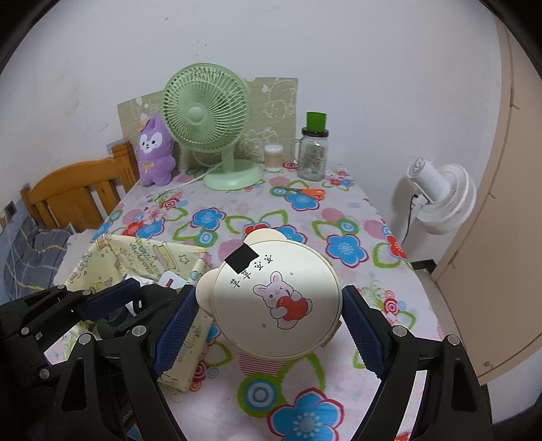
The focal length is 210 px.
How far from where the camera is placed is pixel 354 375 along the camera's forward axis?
197 millimetres

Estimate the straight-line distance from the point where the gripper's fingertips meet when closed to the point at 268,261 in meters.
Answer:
0.020

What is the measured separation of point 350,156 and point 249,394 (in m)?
0.722

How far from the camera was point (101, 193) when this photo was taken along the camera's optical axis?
0.638 meters

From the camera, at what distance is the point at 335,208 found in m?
0.460

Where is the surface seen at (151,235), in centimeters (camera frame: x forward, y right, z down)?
(40.0, -25.2, 0.7)

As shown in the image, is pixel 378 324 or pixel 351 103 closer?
pixel 378 324

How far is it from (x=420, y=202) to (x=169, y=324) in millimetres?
798

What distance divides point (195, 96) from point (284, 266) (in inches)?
15.81

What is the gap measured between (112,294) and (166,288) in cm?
4.6

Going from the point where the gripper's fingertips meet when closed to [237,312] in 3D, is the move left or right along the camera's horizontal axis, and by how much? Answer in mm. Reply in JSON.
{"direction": "left", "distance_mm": 18}

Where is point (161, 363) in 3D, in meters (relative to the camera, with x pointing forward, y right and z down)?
(0.061, -0.042, 0.051)

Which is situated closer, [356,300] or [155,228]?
[356,300]

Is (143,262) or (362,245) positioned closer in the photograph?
(143,262)

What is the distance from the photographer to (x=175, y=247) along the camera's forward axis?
237 mm

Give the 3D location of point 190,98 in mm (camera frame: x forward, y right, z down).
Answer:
(344, -161, -274)

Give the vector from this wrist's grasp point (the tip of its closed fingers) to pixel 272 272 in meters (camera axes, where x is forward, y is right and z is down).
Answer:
(-0.011, 0.001, -0.013)

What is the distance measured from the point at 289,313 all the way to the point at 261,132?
0.615 meters

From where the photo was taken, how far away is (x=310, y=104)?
0.547 meters

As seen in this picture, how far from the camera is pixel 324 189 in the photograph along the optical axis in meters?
0.525

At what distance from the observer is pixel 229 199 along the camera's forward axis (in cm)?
49.1

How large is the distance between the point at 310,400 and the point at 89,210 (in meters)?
1.035

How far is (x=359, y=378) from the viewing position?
193 millimetres

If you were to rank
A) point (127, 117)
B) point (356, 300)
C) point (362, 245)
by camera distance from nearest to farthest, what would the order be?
1. point (356, 300)
2. point (362, 245)
3. point (127, 117)

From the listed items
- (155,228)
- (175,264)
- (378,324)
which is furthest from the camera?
(155,228)

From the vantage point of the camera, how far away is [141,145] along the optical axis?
513 millimetres

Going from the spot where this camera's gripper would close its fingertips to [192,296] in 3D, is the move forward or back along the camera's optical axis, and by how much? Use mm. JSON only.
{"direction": "back", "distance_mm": 24}
